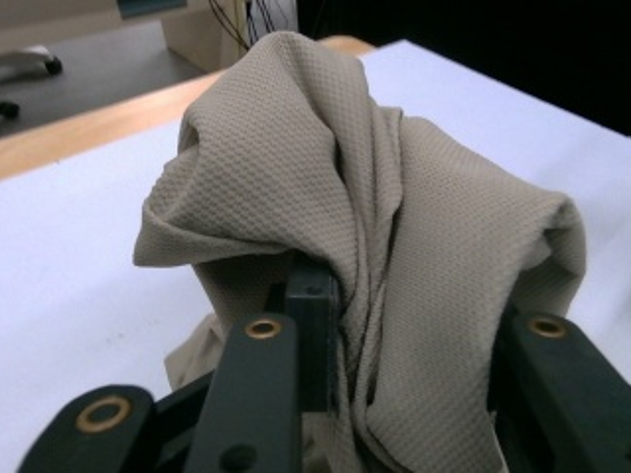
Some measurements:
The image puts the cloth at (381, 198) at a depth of 4 inches.
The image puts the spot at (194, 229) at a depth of 3 inches.
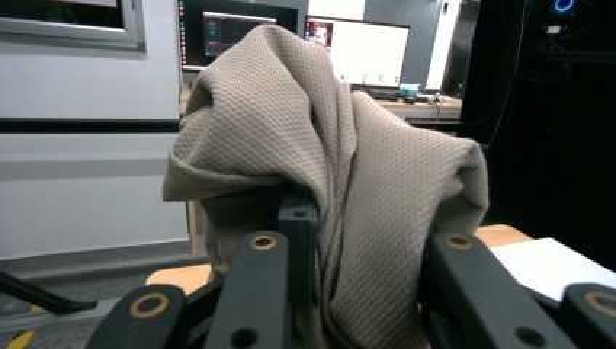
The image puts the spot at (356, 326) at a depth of 3 inches.
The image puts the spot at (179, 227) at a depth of 59 inches.
